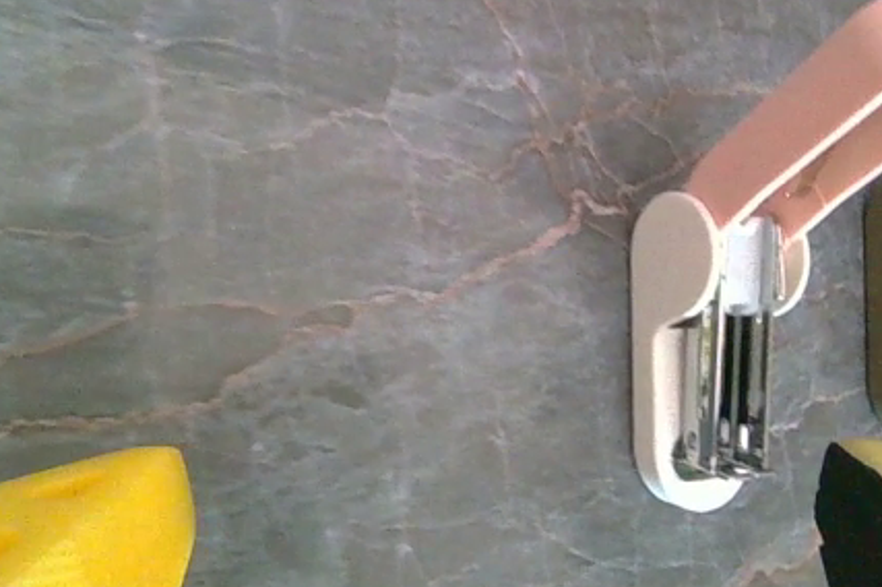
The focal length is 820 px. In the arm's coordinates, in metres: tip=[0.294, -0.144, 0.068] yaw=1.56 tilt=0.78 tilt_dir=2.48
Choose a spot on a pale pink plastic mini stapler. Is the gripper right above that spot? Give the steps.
Pale pink plastic mini stapler: at (750, 277)
Where the gripper would land: (338, 424)
Offset right in the image ≈ 0.080 m
Offset up in the image ≈ 0.025 m
Image right, in the arm's axes = (cos(yaw), sin(yaw)) = (cos(1.56), sin(1.56)) = (0.011, 1.000)
Image up, in the arm's axes = (-sin(yaw), cos(yaw)) = (-1.000, 0.011)
Move = offset right × image right + offset up × image up = 0.080 × (0.011, 1.000) + 0.025 × (-1.000, 0.011) = (-0.024, 0.080) m
Goal = tip + move = (0.294, -0.144) + (-0.024, 0.080) = (0.270, -0.064) m
Distance to move = √((-0.024)² + 0.080²) = 0.084 m
Lined up (within 0.02 m)? 0.084 ≥ 0.02, so no
